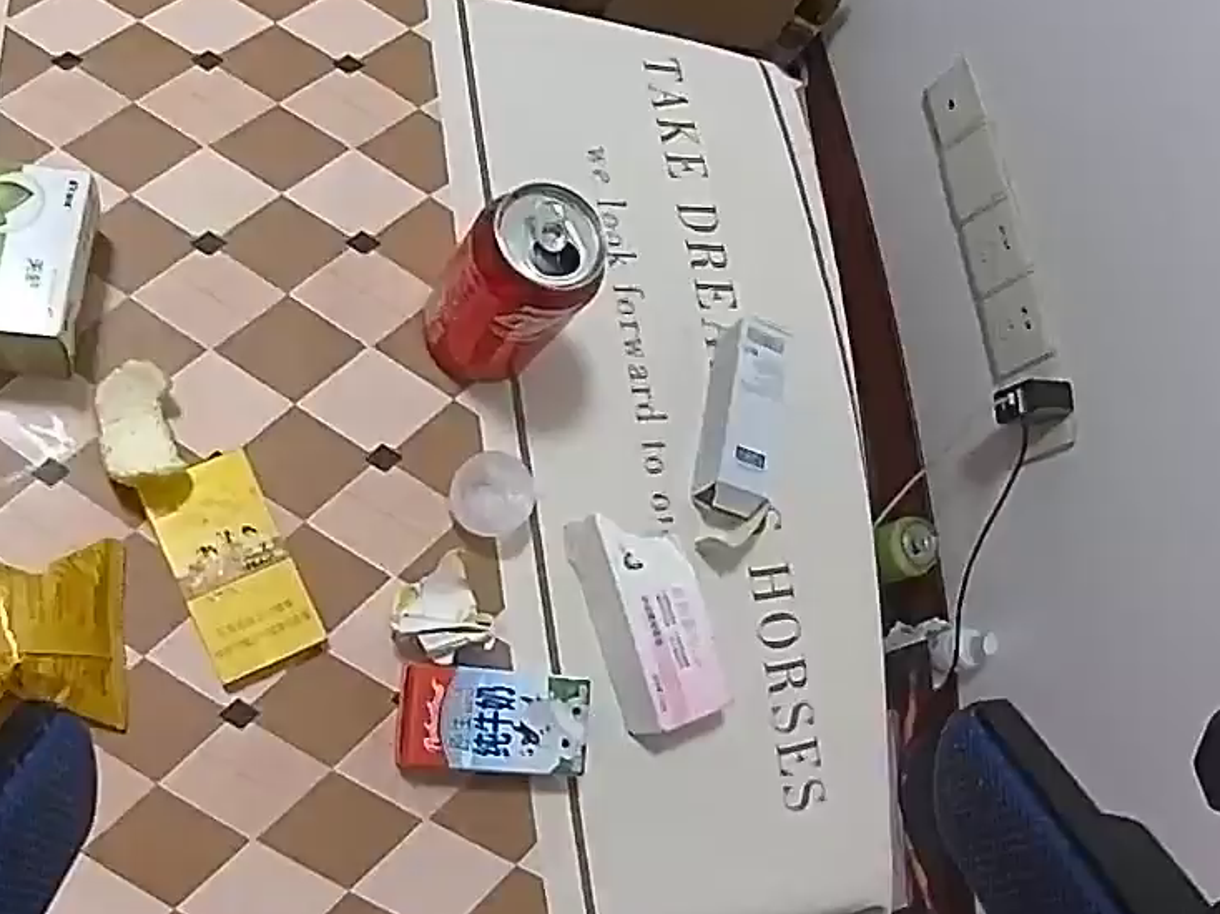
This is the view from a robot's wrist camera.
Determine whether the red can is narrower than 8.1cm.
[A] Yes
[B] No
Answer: A
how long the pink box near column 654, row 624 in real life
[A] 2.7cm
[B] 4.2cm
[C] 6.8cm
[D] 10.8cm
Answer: D
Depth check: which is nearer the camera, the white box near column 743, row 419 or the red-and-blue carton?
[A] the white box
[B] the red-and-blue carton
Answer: B
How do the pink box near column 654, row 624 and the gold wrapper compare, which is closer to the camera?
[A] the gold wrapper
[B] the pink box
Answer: A
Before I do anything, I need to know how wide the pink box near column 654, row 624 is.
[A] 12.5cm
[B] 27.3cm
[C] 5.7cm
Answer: C
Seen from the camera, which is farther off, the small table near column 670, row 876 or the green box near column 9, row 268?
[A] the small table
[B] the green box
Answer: A
